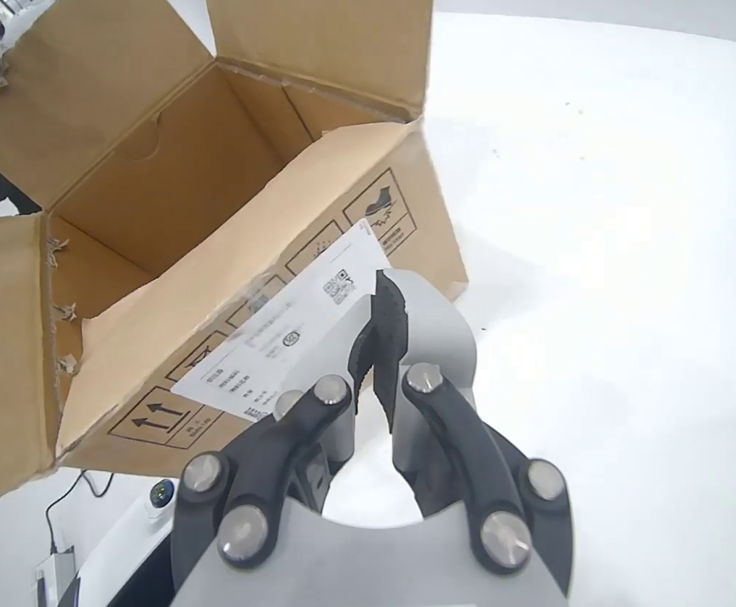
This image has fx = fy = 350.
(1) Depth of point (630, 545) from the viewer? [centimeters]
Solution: 17.9
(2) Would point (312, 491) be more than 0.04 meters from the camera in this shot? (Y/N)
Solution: Y
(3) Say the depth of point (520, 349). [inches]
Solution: 10.0
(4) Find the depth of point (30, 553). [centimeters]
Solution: 112.7
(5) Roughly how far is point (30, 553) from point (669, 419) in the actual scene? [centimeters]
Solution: 182.9
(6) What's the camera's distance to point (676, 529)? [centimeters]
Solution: 17.4
